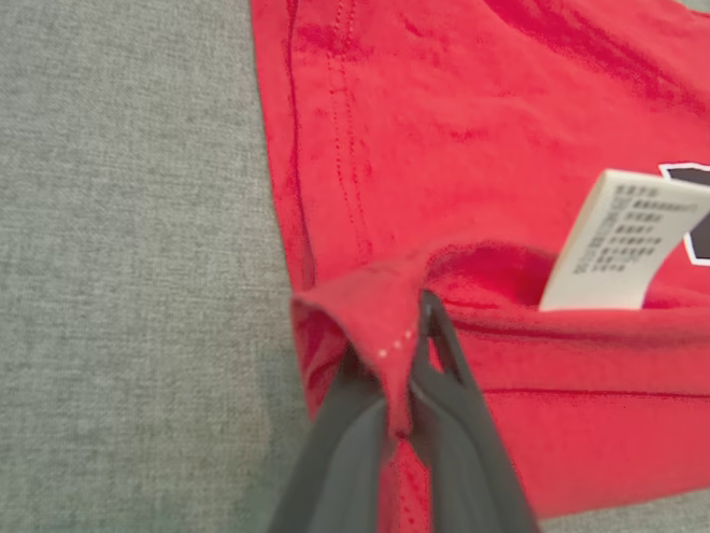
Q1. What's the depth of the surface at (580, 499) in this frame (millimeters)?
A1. 133 millimeters

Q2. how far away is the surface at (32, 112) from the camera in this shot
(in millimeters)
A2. 131 millimeters

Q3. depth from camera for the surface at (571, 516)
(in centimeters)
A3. 13.2 centimeters

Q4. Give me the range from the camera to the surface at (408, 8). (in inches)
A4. 6.9 inches

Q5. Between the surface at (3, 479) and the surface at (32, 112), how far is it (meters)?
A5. 0.084 meters

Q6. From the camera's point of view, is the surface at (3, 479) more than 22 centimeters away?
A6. no

